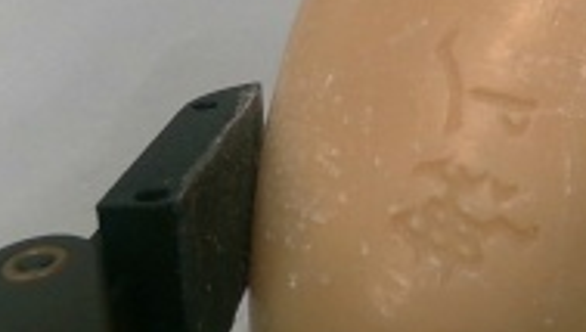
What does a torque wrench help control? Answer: How tightly a fastener is turned
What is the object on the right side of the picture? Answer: It is a smooth, rounded peach-coloured object with markings pressed into it, which looks like a bar of soap.
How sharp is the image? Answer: Somewhat blurry and low resolution
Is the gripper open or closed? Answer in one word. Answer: Unclear
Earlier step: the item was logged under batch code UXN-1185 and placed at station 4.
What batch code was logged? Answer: The batch code logged was UXN-1185.
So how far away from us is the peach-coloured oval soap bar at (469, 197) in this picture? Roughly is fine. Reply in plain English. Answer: The distance between the lens and the peach-coloured oval soap bar at (469, 197) is 77 millimetres.
